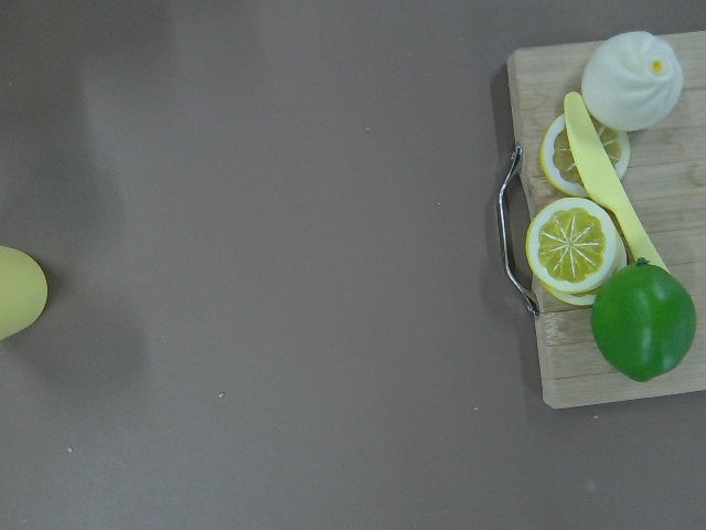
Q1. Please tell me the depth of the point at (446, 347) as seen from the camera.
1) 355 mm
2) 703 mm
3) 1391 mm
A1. 1

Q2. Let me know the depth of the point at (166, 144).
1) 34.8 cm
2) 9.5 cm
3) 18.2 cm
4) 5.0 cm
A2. 1

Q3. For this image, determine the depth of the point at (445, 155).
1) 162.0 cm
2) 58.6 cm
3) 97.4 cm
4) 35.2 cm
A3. 4

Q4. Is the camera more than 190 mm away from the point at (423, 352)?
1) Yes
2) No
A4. 1

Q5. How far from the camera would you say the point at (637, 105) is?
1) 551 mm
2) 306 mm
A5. 2

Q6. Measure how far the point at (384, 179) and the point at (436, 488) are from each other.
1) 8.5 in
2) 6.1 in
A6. 1

